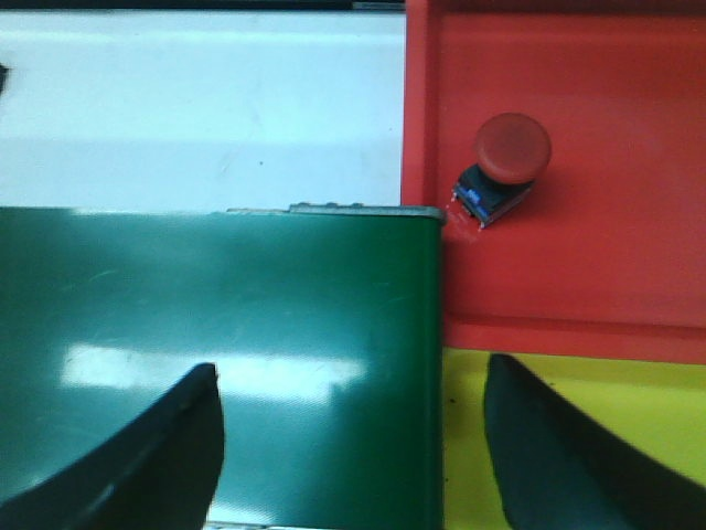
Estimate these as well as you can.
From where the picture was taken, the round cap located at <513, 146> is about 0.275 m away.
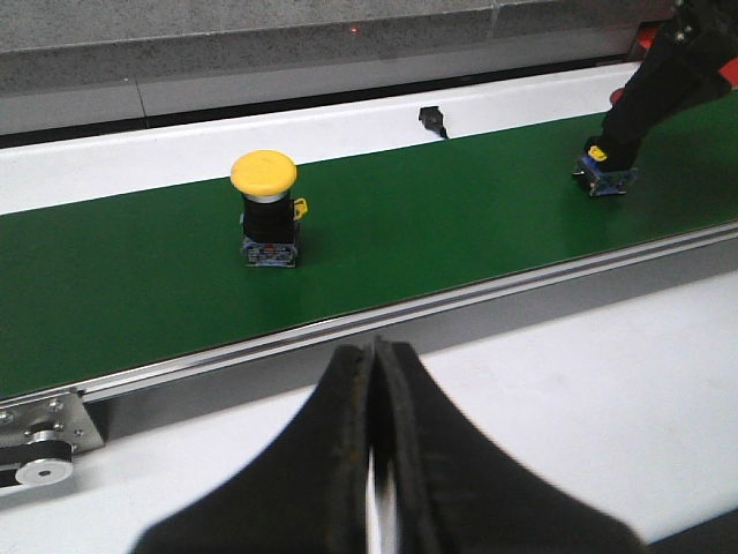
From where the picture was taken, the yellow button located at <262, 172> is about 0.315 m away.
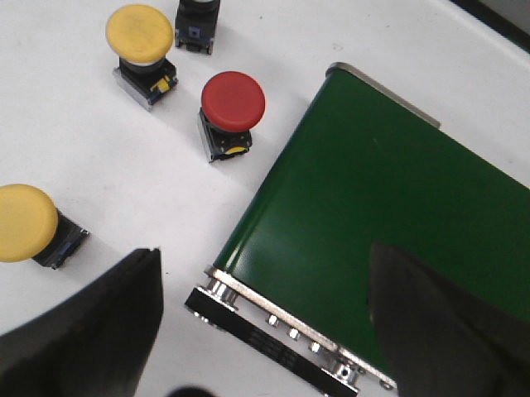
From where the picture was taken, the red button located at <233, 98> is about 0.239 m away.
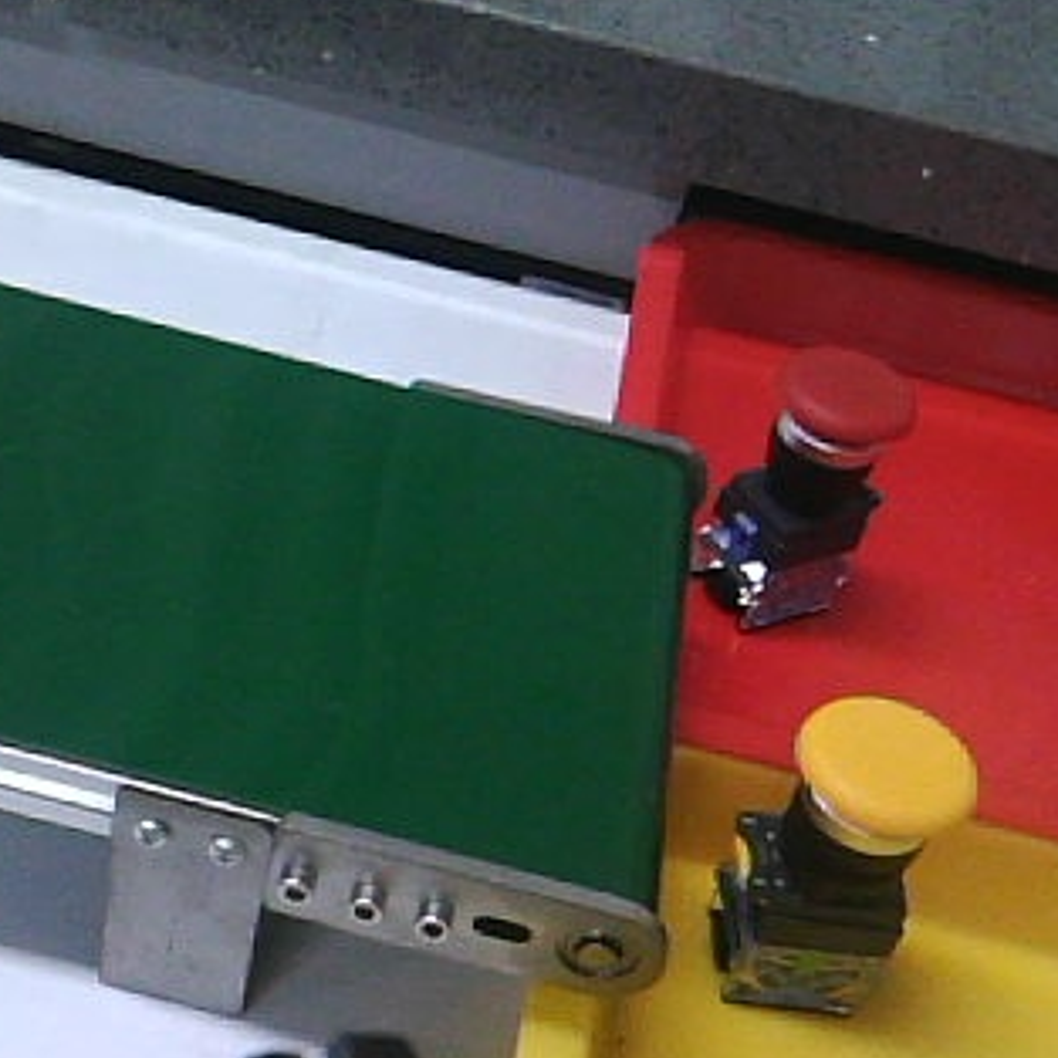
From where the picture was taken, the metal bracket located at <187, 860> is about 0.340 m away.
